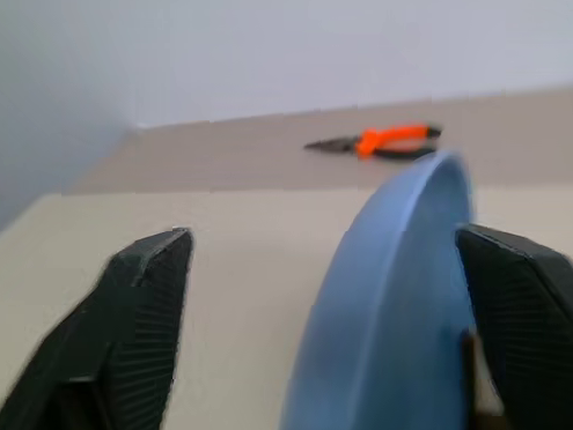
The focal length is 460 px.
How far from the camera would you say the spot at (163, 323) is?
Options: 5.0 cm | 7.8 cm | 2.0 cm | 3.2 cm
7.8 cm
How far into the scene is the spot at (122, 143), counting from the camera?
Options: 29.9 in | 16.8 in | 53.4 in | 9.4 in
29.9 in
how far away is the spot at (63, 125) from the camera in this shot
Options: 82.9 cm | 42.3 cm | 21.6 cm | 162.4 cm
82.9 cm
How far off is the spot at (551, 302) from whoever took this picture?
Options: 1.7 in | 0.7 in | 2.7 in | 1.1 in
2.7 in
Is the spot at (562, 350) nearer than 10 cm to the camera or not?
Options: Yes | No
Yes
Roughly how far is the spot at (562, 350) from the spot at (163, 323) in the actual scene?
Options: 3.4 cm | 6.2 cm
6.2 cm
